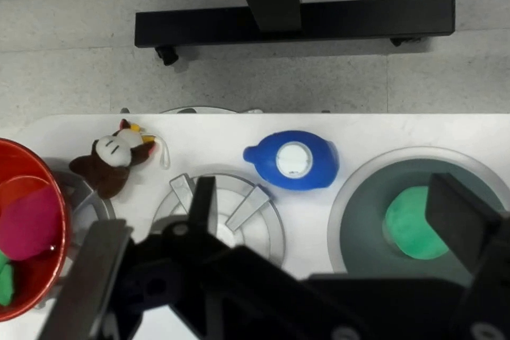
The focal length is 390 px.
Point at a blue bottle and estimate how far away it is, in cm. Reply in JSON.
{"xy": [292, 160], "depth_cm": 26.4}
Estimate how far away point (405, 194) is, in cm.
37.0
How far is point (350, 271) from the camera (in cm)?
36.4
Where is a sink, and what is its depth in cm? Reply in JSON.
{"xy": [362, 233], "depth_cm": 37.3}
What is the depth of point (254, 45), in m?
0.864
